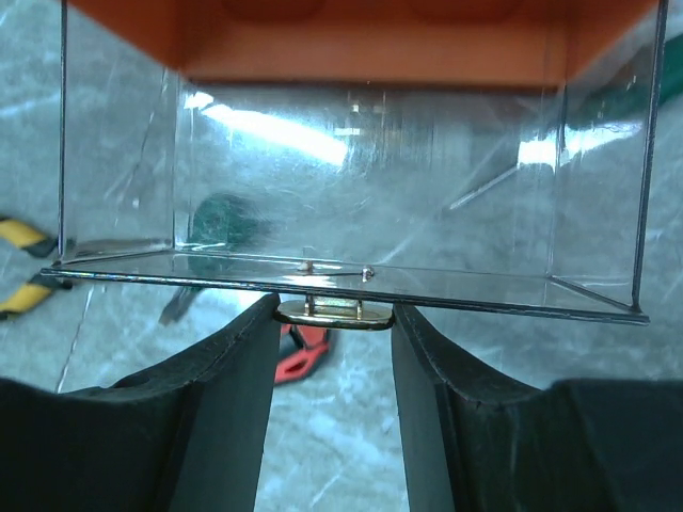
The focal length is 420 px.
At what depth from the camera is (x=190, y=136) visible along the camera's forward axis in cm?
26.2

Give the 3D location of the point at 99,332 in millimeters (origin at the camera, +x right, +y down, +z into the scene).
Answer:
(-168, 53, 280)

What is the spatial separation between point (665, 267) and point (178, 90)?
30.3 cm

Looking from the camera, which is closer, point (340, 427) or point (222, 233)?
point (222, 233)

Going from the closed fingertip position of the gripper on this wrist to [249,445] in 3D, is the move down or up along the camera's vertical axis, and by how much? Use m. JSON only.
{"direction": "down", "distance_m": 0.029}

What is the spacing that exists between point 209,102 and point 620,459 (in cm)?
27.4

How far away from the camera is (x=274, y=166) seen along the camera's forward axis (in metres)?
0.255

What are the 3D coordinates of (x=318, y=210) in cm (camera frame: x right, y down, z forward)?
(-1.9, -2.6, 25.3)

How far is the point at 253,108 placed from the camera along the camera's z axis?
25.5cm

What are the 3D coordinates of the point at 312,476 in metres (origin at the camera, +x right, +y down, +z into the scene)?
(-0.024, 0.142, 0.266)

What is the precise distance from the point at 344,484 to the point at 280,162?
20.5 cm

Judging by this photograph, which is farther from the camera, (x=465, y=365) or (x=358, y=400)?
(x=358, y=400)

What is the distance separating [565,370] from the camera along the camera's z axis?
240 millimetres

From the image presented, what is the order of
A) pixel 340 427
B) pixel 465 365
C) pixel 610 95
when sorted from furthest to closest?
pixel 340 427 > pixel 610 95 > pixel 465 365

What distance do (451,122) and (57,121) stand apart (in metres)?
0.254

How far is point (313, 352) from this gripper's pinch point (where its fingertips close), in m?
0.102

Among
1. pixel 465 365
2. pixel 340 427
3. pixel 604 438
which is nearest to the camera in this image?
pixel 604 438

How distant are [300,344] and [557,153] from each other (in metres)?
0.181

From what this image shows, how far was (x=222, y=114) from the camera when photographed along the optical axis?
258mm

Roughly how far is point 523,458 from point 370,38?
0.773 feet

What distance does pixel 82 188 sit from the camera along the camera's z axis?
275 mm

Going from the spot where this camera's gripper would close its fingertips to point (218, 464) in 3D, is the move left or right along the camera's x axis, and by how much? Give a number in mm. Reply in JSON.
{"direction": "left", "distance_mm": 20}

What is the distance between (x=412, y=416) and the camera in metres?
0.095

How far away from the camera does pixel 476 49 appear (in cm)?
22.7

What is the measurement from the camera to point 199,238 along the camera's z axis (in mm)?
236

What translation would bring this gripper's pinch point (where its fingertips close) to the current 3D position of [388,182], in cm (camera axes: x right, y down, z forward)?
(2.8, -6.0, 9.7)
